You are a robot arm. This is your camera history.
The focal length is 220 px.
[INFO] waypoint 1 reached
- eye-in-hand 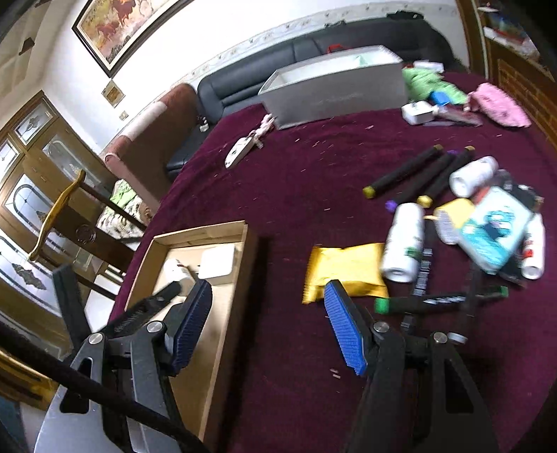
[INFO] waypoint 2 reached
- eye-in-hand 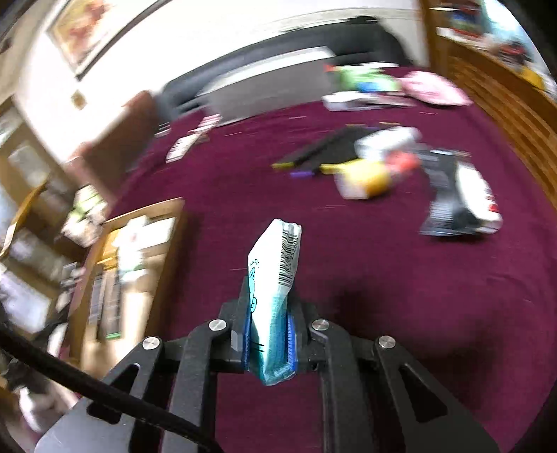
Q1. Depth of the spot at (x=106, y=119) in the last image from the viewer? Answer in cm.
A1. The distance from the camera to the spot at (x=106, y=119) in the last image is 101.1 cm.

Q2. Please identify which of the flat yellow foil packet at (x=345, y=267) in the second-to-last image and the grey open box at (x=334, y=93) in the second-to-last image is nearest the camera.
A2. Between the grey open box at (x=334, y=93) in the second-to-last image and the flat yellow foil packet at (x=345, y=267) in the second-to-last image, the nearer to the camera turns out to be the flat yellow foil packet.

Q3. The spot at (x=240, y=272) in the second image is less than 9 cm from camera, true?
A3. no

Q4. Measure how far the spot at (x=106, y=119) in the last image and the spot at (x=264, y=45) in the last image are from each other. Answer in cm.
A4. A string stretched from the spot at (x=106, y=119) in the last image to the spot at (x=264, y=45) in the last image would measure 118.0 cm.

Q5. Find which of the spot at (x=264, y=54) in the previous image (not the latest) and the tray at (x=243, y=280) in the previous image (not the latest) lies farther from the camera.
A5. Ranking the spot at (x=264, y=54) in the previous image (not the latest) and the tray at (x=243, y=280) in the previous image (not the latest) by depth, the farther comes out as the spot at (x=264, y=54) in the previous image (not the latest).

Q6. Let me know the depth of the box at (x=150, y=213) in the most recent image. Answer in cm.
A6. The camera is separated from the box at (x=150, y=213) in the most recent image by 29.3 cm.

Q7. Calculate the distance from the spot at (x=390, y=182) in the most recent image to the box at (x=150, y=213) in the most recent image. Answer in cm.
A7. Taking depth into account, the spot at (x=390, y=182) in the most recent image and the box at (x=150, y=213) in the most recent image are 33.5 cm apart.

